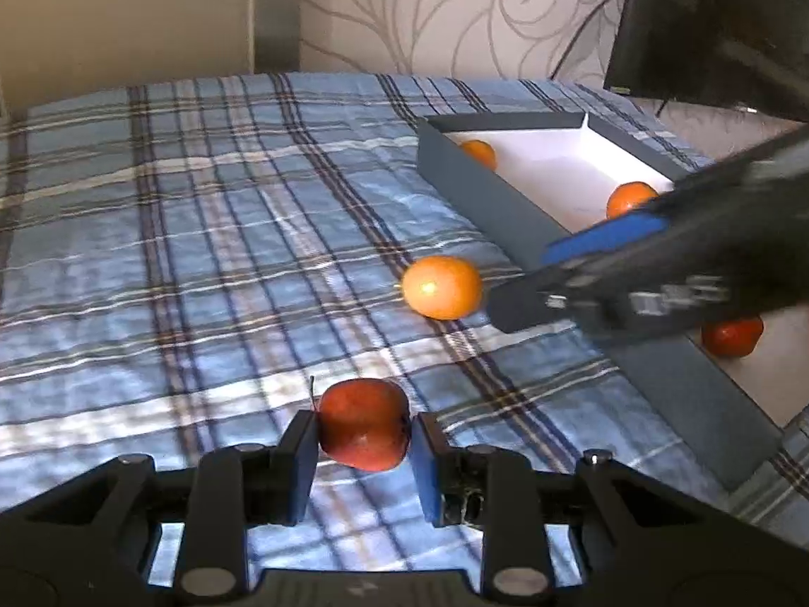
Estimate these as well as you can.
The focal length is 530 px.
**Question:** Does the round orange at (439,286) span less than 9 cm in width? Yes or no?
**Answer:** yes

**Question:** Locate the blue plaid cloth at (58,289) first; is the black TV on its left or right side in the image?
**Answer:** right

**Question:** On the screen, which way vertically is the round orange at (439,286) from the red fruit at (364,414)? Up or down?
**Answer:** up

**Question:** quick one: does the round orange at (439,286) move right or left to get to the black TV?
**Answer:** right

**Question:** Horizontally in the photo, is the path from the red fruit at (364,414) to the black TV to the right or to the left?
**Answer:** right

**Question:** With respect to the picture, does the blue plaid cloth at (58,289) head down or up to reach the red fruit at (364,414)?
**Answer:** down

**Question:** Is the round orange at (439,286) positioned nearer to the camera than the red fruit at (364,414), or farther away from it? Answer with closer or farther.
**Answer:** farther

